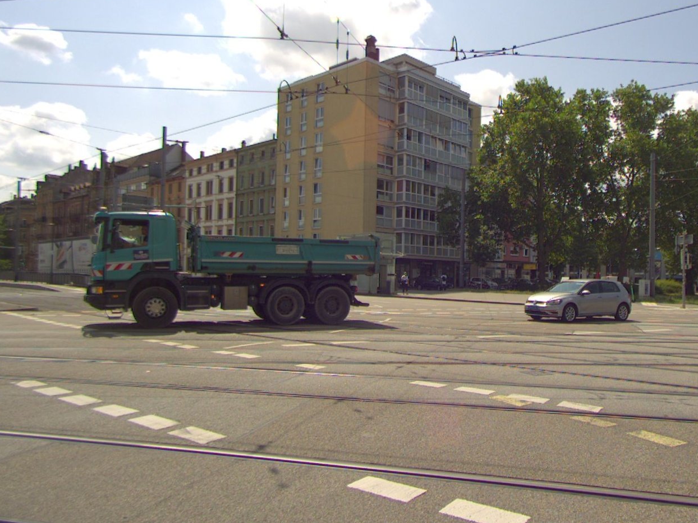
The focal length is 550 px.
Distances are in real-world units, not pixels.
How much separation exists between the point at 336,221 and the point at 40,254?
1071 inches

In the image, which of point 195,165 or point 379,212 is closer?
point 379,212

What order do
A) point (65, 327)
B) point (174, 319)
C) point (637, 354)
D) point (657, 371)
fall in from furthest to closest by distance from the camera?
point (174, 319) > point (65, 327) > point (637, 354) > point (657, 371)

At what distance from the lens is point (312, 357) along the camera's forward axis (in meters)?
9.22

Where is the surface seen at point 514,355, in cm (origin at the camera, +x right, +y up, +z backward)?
(282, -155, -916)

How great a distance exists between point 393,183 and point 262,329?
47704mm

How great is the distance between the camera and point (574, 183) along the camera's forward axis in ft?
155

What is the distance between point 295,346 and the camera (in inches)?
403

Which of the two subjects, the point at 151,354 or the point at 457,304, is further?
the point at 457,304

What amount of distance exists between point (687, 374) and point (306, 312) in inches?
410

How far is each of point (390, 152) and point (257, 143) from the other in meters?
19.8

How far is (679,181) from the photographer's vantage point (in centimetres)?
4572

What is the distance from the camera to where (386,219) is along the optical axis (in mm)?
59202

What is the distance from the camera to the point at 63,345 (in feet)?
34.6

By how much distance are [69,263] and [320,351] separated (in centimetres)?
4455

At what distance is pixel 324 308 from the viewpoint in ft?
54.6

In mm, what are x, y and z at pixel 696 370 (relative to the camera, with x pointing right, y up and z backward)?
(5199, -1579, -7695)

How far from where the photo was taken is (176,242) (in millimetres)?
14876

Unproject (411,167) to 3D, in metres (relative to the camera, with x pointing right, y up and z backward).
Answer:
(6.77, 9.80, -59.64)

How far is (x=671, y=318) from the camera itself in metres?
17.3

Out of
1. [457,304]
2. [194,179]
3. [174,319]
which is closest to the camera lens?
[174,319]

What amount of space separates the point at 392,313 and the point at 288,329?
5.90 metres
